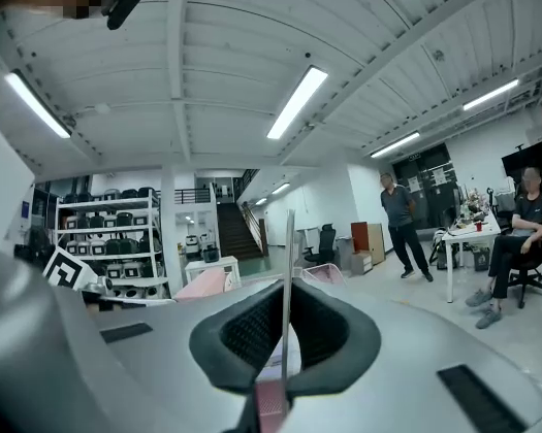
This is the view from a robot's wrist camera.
Q1. depth from camera for point x=314, y=115
A1. Close to 2.15 m.

Q2. How far is it from point x=351, y=195 over to point x=314, y=115?
A2. Around 1.85 m.

Q3. Give the depth of point x=240, y=84 relative to the camera.
A3. The camera is 1.48 m from point x=240, y=84.

Q4. When you look at this photo, can you tell me which of the two, point x=192, y=121 or point x=164, y=252, is positioned farther away from the camera that took it?
A4. Probably point x=164, y=252.

Q5. So how far away from us is point x=394, y=236 in this picture?
A5. The depth is 2.00 m.

